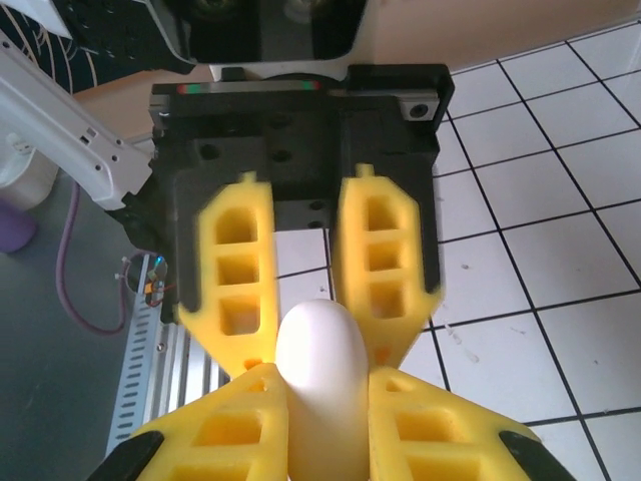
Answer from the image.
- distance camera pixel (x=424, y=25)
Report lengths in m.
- 0.626 m or so.
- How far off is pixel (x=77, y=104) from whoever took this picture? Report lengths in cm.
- Approximately 36.6 cm.
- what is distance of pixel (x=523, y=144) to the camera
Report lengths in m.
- Estimated at 0.504 m.
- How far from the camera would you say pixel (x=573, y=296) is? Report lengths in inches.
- 15.2 in or so.
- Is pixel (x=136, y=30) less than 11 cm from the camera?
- No.
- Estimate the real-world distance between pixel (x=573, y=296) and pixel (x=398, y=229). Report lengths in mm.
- That's roughly 364 mm.
